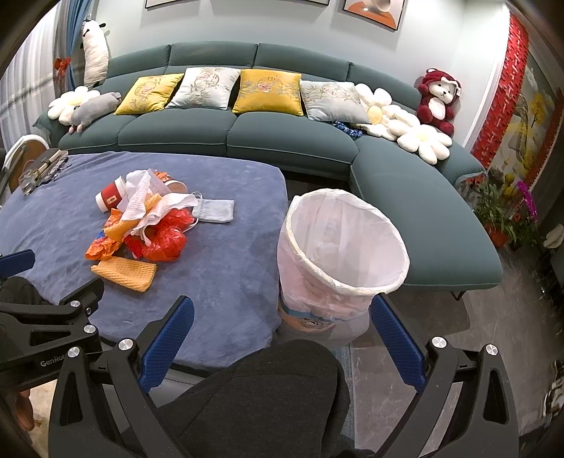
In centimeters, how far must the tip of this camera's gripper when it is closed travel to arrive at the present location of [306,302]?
25.3

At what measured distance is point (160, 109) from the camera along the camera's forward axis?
109.1cm

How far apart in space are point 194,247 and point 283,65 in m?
1.557

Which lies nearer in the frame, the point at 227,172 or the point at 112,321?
the point at 112,321

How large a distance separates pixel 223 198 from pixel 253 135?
0.661 meters

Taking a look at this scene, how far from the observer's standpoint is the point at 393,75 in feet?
4.391

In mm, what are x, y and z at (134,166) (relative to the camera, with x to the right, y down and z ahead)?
(-494, -233, 572)

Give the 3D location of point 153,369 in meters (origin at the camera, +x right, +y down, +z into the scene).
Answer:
(-0.052, 0.053, 0.065)

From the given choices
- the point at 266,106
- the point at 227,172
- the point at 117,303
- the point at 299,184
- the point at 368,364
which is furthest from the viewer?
the point at 299,184

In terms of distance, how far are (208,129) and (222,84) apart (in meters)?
0.455

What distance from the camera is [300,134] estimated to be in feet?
3.485

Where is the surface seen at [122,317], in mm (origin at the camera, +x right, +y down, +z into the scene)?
(-274, 138, 279)

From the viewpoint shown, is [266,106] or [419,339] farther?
[266,106]

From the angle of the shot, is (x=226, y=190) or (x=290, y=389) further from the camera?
(x=226, y=190)

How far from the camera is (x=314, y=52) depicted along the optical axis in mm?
1220

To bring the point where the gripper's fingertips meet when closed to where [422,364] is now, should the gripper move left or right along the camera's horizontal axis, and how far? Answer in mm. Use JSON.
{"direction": "right", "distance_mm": 53}

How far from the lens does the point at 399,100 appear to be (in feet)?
4.468

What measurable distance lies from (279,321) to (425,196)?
89.4 centimetres

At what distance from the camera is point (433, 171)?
109.9 cm

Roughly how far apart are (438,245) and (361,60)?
1619 mm

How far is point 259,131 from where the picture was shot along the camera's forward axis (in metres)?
1.040

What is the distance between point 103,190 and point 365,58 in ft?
6.452

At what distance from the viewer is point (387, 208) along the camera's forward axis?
30.20 inches

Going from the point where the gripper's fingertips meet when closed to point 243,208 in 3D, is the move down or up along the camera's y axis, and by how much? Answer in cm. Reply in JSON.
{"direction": "up", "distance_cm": 10.5}

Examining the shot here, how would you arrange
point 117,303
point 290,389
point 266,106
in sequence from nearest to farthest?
point 290,389
point 117,303
point 266,106

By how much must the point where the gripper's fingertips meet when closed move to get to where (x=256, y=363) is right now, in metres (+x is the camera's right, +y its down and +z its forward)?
(-0.034, 0.117, 0.104)

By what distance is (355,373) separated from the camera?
676 mm
